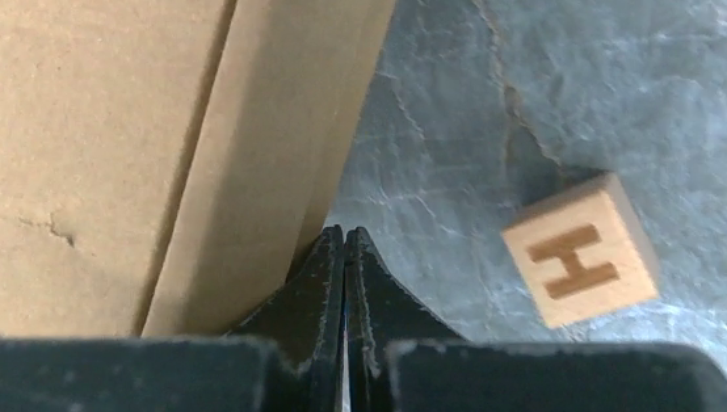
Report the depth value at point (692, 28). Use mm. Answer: 150
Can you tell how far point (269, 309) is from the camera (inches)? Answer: 3.6
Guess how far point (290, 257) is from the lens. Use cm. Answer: 12.1
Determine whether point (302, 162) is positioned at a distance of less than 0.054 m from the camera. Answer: No.
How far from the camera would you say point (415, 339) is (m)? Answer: 0.082
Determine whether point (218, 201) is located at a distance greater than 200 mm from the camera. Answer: No.
